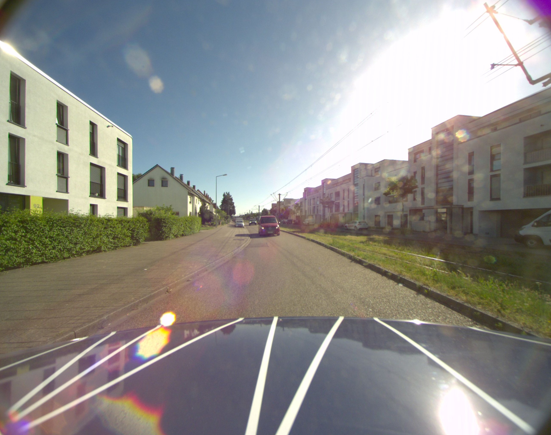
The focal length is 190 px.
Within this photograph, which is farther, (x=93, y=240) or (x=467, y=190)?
(x=467, y=190)

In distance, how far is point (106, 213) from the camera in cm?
1481

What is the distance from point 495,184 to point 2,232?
103 feet

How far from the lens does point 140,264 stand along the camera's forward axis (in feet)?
21.8

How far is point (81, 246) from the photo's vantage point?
7147mm

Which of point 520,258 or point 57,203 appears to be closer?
point 520,258

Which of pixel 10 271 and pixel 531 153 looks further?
pixel 531 153

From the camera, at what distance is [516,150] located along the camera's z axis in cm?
1702

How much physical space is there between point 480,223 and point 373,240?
14.6m

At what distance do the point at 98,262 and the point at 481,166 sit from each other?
3055 centimetres

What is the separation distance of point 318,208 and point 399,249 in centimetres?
5199

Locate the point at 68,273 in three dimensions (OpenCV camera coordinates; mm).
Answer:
(-5901, 1587, 5540)

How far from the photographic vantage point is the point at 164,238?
41.6 ft

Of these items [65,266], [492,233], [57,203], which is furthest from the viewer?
[492,233]

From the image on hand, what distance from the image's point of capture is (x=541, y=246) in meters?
10.3

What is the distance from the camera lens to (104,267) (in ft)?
20.3

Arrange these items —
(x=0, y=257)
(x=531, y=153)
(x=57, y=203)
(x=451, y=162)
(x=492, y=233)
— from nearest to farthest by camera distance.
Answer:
1. (x=0, y=257)
2. (x=57, y=203)
3. (x=531, y=153)
4. (x=492, y=233)
5. (x=451, y=162)

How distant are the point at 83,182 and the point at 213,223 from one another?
965 inches

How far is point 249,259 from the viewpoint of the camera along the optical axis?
816 cm

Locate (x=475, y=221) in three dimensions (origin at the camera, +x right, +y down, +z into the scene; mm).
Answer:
(20665, 427, 19965)

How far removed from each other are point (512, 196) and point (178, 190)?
41.7 metres

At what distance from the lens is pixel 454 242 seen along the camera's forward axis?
14.9 meters

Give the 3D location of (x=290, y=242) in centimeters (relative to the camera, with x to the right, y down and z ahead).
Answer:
(102, 176, 1342)
